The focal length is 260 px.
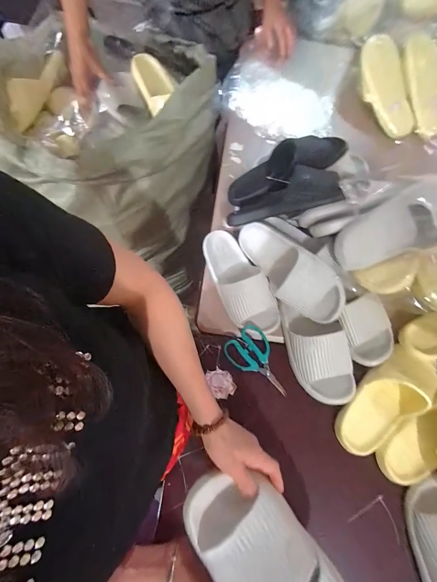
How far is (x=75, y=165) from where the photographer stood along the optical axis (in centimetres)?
52.6

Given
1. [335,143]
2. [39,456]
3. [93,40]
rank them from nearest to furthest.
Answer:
[39,456], [335,143], [93,40]

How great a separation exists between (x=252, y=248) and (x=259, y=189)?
13.9 cm

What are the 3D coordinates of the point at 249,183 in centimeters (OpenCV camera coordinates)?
(7.0, -24.7, 59.4)

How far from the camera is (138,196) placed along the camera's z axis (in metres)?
0.662

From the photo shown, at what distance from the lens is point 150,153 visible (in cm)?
60.0

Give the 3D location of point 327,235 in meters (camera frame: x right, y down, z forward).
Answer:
(0.216, -0.111, 0.511)

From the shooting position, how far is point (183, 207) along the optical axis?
31.32 inches

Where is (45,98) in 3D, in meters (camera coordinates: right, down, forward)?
(-0.476, -0.529, 0.710)

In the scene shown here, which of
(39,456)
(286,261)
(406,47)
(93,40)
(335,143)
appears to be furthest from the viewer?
(93,40)

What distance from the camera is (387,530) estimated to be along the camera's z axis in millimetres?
463

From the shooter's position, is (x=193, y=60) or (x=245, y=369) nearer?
(x=245, y=369)

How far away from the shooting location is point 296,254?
48.9 cm

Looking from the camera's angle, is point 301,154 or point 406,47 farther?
point 406,47

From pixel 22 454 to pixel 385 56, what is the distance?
39.47 inches

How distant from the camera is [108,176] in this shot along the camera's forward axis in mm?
595

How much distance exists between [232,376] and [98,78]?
0.802 meters

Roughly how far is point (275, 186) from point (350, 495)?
64.0 centimetres

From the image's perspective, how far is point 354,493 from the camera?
49.2cm

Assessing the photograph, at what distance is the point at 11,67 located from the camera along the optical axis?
0.748 metres

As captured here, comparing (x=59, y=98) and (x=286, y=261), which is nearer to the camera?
(x=286, y=261)

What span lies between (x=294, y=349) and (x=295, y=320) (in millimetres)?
70

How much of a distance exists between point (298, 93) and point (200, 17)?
0.319 metres
